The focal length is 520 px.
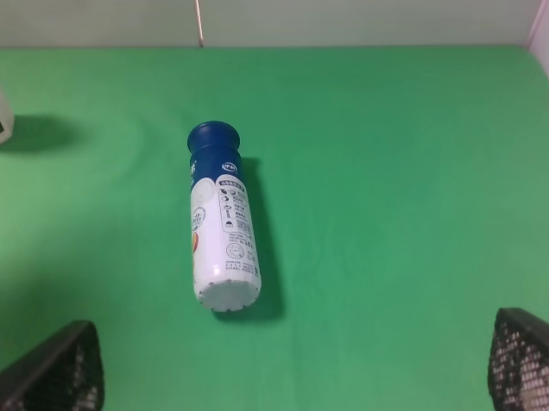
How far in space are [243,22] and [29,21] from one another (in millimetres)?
247

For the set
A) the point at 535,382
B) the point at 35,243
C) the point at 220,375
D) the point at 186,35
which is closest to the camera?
the point at 535,382

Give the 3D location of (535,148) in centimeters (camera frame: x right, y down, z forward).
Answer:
(26.4, -5.8, 53.5)

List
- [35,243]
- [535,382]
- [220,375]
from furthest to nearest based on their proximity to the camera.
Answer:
[35,243], [220,375], [535,382]

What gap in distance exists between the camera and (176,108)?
1.870 ft

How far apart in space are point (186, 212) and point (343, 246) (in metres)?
0.142

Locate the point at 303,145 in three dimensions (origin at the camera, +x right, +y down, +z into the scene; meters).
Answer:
(0.029, -0.061, 0.533)

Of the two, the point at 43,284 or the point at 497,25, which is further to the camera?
the point at 497,25

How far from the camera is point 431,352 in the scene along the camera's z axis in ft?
1.240

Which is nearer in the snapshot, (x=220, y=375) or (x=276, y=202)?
(x=220, y=375)

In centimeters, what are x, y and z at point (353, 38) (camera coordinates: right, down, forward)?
(9.8, -20.7, 65.3)

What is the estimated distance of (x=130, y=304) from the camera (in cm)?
40.4

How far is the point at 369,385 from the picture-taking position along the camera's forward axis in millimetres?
361

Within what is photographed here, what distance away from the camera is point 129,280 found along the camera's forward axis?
16.50 inches

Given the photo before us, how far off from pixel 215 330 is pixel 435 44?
1.548 ft

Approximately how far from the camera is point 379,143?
0.537 meters

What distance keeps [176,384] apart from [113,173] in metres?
0.225

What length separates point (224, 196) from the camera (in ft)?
1.370

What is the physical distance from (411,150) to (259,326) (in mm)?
251

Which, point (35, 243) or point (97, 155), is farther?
point (97, 155)

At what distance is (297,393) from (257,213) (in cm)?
16.7

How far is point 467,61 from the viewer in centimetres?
63.8

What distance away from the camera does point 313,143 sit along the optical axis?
535mm
